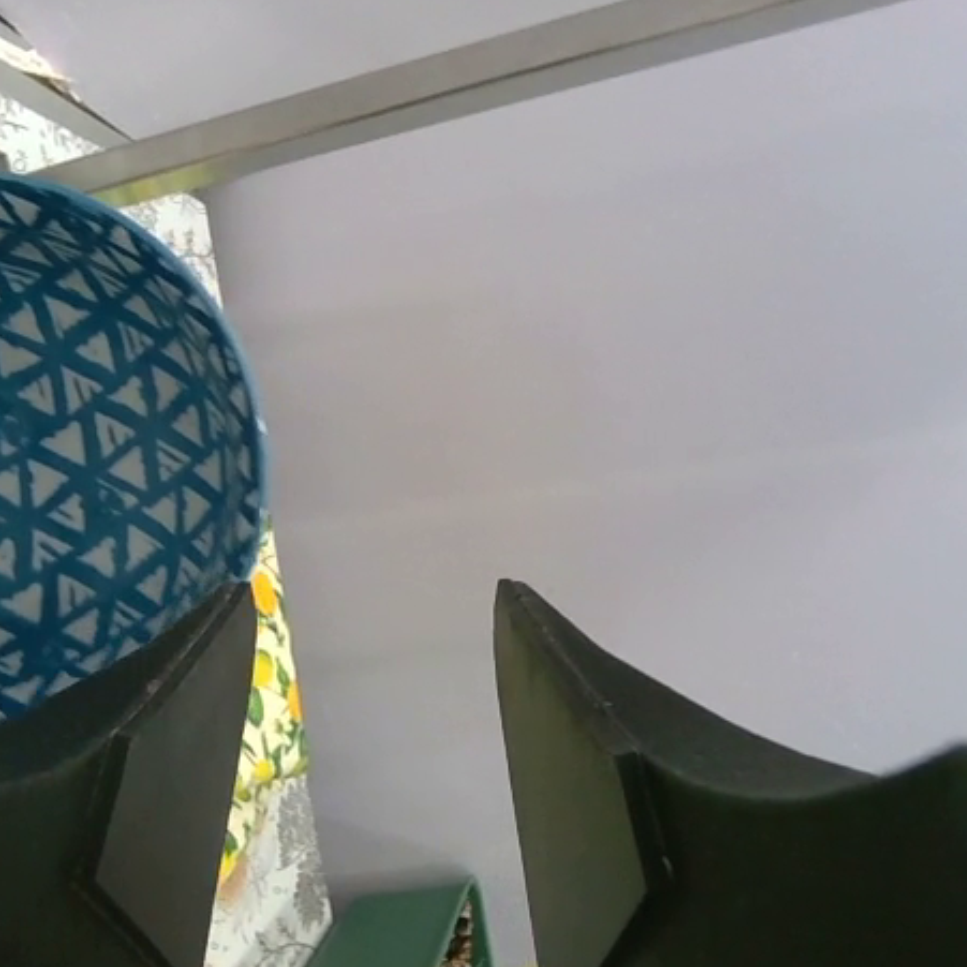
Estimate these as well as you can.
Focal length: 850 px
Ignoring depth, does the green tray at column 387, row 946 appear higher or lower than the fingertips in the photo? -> lower
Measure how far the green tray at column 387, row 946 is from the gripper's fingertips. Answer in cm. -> 40.1
